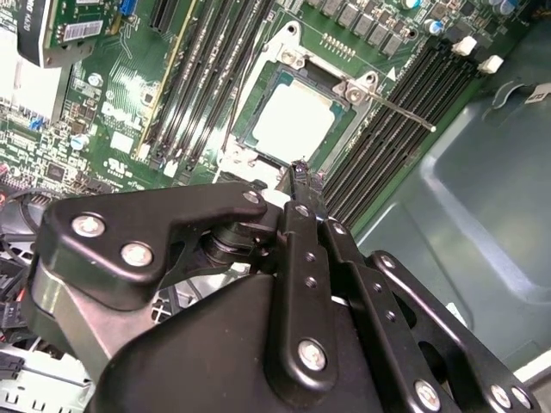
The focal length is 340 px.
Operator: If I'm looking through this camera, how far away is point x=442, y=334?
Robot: ~10.1 centimetres
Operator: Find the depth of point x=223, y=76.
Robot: ~20.7 centimetres
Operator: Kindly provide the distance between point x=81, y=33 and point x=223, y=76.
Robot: ~7.8 centimetres
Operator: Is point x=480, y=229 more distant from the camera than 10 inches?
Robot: nope
